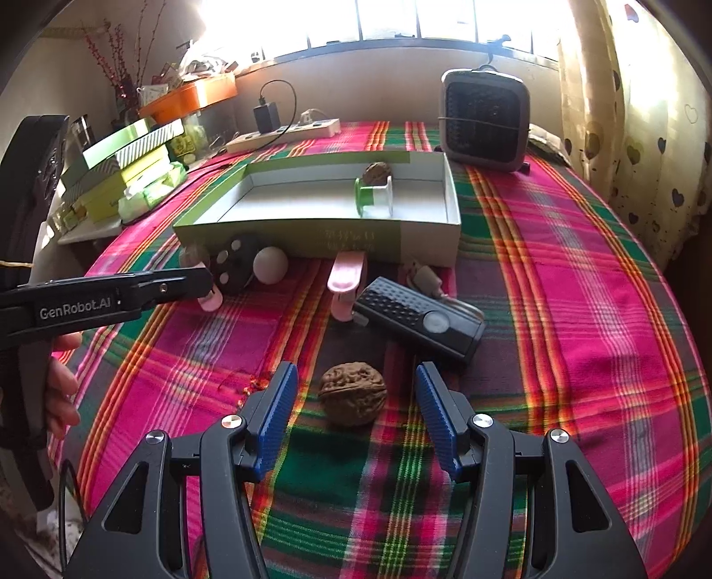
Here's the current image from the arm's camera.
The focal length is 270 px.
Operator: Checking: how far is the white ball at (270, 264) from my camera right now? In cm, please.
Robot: 17.5cm
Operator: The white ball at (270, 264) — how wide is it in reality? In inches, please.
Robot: 0.9in
